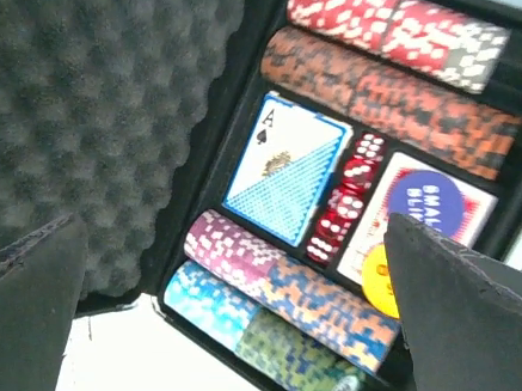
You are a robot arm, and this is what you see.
<question>What's the sideways correction so the jaws line up with the open case at (66,54) (centimeters)? Leave out the unit. Count right as positive.</question>
<answer>-9.2</answer>
<question>Depth estimate for the open case at (66,54), please. (Unit: centimeters) Leave out the unit.</question>
<answer>27.6</answer>
